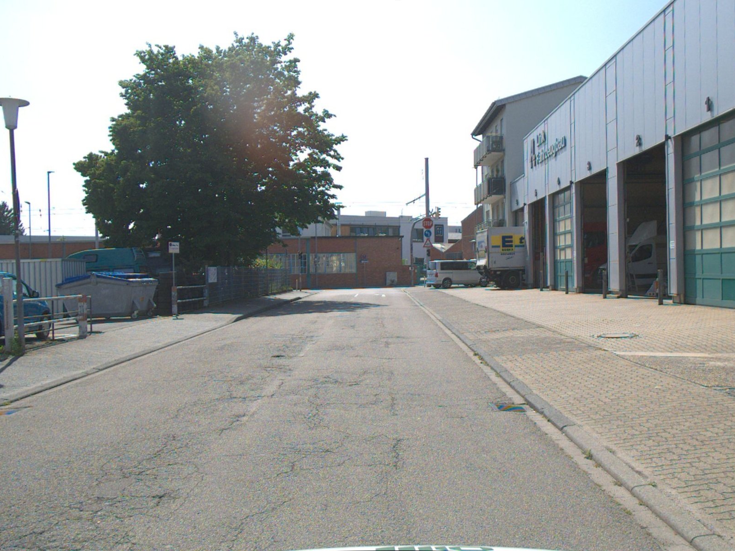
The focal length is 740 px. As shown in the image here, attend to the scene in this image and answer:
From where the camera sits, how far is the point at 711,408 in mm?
7294

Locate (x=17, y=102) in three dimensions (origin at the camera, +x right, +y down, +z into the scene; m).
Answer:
(-6.45, -3.05, 13.92)

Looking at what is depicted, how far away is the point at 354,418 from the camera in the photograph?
7922mm

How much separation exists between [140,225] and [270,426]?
27.3 m

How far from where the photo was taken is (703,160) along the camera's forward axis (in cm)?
2027

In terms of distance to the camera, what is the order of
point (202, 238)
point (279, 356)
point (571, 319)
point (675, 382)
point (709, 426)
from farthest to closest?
point (202, 238), point (571, 319), point (279, 356), point (675, 382), point (709, 426)

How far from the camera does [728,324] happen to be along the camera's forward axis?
15293mm

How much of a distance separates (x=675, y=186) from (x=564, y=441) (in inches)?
662

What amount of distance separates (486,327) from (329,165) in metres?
21.5

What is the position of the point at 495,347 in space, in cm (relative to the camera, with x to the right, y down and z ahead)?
(247, 133, 1421)

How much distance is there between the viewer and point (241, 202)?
3581 cm

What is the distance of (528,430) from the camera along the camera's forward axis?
7.29 meters

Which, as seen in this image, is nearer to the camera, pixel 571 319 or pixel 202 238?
pixel 571 319

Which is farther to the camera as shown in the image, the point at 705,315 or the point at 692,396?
the point at 705,315

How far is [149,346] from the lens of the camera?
16222 millimetres

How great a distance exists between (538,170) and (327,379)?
106 ft

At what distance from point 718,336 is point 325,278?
65211 millimetres

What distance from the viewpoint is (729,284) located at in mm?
18848

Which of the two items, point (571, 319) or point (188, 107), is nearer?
point (571, 319)

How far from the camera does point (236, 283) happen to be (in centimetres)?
3776

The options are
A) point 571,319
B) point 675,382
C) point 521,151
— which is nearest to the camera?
point 675,382

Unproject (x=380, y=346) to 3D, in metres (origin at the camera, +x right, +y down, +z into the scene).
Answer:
(0.26, 1.39, 15.29)

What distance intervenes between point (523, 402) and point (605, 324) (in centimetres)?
904
